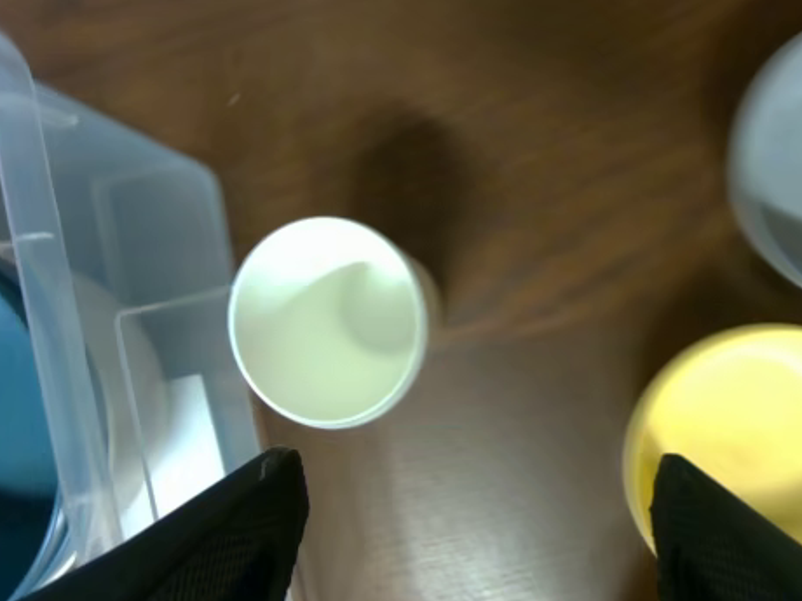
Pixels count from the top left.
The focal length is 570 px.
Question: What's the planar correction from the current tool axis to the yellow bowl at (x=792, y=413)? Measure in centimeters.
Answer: 15.1 cm to the right; 9.2 cm down.

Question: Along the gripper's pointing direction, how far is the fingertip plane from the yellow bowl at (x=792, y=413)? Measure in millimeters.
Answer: 146 mm.

